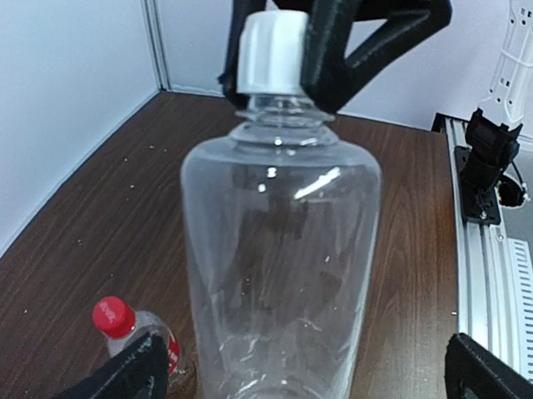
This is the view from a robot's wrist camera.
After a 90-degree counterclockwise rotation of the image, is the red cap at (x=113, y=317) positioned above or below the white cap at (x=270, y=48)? below
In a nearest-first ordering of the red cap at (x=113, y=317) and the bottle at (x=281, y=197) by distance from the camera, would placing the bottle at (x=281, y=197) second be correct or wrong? wrong
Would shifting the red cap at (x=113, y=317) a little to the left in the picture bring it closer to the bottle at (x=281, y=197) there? no
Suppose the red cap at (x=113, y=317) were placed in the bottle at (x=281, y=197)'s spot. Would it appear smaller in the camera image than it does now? no
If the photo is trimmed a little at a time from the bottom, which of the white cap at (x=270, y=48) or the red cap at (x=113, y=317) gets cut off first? the red cap
